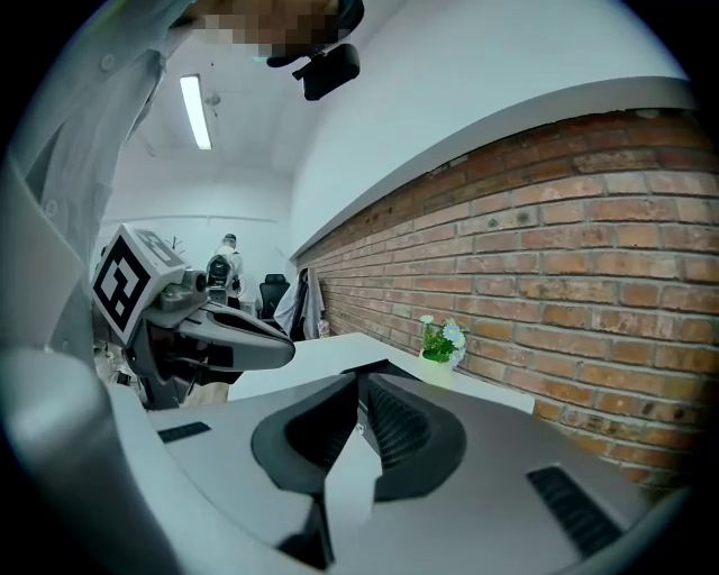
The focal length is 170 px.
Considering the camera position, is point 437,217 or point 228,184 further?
point 228,184

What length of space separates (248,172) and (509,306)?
3.85m

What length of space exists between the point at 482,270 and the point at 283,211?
3274mm

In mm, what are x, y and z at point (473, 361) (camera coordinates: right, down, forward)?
(337, 229, 433)

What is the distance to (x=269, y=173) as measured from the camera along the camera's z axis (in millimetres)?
2588

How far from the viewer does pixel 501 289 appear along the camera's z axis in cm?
37.8

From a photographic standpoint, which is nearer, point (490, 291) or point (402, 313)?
point (490, 291)

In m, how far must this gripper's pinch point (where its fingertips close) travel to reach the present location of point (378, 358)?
0.54

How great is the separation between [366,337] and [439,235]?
586 mm

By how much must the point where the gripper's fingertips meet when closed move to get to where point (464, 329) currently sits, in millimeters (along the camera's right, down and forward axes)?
(323, 83, 362)

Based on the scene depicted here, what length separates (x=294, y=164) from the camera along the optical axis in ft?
8.46

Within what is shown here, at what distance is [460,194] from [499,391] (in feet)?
1.98

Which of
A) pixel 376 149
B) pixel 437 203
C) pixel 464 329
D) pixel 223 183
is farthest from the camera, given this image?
pixel 223 183

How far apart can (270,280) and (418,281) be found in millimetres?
2740

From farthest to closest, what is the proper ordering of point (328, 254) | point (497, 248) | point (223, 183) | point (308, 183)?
1. point (223, 183)
2. point (308, 183)
3. point (328, 254)
4. point (497, 248)

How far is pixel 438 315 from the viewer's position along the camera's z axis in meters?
0.55

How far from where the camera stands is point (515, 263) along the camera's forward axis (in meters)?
0.35

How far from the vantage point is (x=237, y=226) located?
238.7 cm

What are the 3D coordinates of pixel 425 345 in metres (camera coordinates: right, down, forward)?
(0.182, 0.173, 0.459)

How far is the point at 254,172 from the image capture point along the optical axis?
2441 millimetres

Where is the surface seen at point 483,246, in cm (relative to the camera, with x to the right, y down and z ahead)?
(35.1, -11.5, 42.1)

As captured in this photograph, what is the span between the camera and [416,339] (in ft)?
2.08

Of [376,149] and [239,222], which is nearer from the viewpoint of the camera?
[376,149]

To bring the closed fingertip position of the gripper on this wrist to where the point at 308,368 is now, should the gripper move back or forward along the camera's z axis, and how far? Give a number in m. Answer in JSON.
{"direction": "forward", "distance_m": 0.400}

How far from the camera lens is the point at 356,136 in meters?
0.77

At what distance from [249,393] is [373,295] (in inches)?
27.12

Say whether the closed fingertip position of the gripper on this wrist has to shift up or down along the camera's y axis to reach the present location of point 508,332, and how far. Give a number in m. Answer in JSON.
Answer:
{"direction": "down", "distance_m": 0.072}
